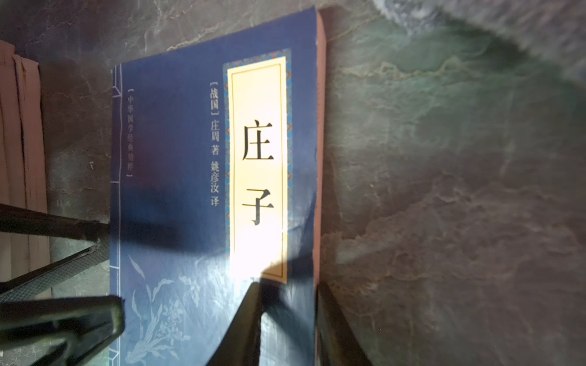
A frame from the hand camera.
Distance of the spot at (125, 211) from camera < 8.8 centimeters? Nope.
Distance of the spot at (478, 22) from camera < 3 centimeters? Nope.
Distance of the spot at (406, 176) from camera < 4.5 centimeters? Nope.
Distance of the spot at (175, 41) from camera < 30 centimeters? Yep.
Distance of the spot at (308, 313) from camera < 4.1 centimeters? Nope.
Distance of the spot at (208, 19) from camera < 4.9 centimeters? Nope.
